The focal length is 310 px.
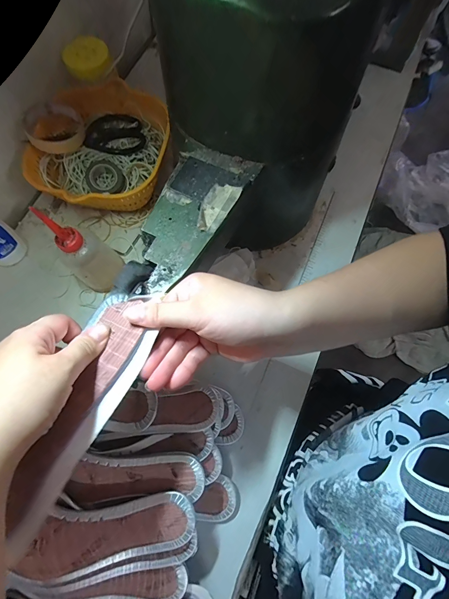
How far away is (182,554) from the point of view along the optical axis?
32.9cm

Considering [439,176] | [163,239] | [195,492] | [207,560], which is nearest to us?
[163,239]

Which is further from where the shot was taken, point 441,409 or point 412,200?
point 412,200

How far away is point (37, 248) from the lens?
49.5 centimetres

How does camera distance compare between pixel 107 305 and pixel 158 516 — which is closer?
pixel 107 305

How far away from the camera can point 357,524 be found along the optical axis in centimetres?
23.6

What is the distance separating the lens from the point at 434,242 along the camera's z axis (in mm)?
287

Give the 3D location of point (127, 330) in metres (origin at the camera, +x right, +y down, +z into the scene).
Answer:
(-0.081, 0.026, 0.257)

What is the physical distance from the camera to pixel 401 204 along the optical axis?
1.27 m

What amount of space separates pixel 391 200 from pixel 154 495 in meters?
1.37

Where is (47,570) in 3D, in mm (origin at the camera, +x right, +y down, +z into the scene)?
(-168, 258, 294)

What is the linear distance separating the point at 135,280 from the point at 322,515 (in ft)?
0.84

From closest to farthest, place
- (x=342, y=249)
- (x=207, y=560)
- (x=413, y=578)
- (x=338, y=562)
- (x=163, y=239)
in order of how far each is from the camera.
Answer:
(x=413, y=578) < (x=338, y=562) < (x=163, y=239) < (x=207, y=560) < (x=342, y=249)

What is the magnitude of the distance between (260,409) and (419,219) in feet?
4.04

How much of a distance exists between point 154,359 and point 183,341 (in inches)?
1.19

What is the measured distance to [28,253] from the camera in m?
0.49

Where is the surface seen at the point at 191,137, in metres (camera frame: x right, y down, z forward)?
(-0.035, -0.173, 0.331)

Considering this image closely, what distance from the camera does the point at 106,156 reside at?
18.80 inches

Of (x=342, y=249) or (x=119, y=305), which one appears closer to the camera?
(x=119, y=305)

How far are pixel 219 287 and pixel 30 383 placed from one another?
0.14 meters

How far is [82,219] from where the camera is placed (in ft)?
1.67

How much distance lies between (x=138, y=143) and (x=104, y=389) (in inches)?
16.21

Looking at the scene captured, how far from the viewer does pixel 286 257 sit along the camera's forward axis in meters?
0.49
